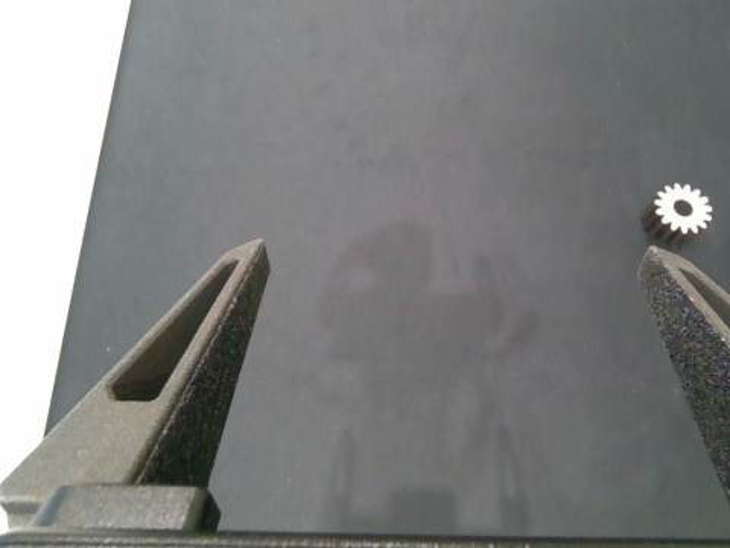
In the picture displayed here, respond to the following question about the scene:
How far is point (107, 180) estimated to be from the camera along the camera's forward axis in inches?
17.16

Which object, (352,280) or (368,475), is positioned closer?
(368,475)

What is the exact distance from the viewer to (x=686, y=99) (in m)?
0.414

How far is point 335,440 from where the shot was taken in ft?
1.123

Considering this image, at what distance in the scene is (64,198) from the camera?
43.4cm

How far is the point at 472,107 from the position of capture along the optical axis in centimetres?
43.1

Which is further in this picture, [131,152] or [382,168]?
[131,152]

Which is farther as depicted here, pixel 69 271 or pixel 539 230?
pixel 69 271

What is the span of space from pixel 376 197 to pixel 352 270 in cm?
6.7

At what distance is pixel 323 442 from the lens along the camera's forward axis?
1.124 ft

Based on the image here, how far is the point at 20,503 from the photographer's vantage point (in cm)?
6.8

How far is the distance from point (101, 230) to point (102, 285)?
48mm

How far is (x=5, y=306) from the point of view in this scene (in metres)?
0.403

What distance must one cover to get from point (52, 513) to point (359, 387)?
0.970ft

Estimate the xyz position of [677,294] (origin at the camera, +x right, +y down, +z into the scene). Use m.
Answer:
(0.068, 0.005, 0.101)

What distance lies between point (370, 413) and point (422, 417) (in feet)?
0.119

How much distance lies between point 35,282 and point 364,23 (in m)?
0.362

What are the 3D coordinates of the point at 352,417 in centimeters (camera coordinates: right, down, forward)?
(-0.8, 10.0, 34.6)

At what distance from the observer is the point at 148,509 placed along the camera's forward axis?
0.209 feet

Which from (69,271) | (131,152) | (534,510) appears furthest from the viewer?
(131,152)

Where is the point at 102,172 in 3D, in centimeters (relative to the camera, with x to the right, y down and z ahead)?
(-22.0, -8.6, 43.9)

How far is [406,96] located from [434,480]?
0.319 m

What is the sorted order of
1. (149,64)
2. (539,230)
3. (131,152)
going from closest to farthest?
(539,230)
(131,152)
(149,64)
